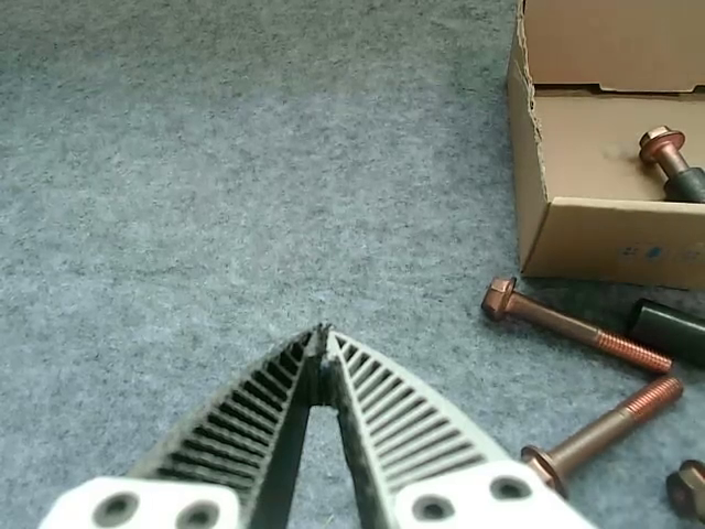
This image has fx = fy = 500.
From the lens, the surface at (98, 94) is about 33.4 cm away.
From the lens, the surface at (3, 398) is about 21.5 cm away.
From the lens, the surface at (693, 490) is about 16.1 cm away.
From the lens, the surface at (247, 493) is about 8.0 cm away.
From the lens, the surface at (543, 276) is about 22.5 cm away.
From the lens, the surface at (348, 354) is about 11.9 cm away.
